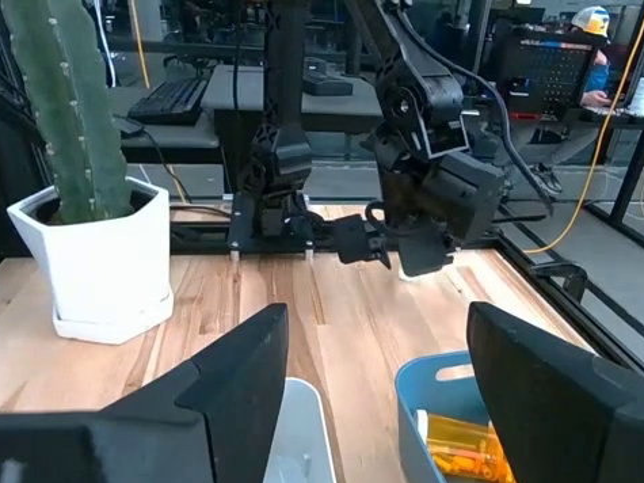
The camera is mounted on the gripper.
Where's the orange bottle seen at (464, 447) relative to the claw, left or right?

I'm going with right.

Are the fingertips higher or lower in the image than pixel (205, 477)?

The fingertips are higher in the image.

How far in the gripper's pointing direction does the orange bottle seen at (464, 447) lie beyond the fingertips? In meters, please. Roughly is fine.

The orange bottle seen at (464, 447) is 0.18m ahead.

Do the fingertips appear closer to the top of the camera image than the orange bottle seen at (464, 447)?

Yes.

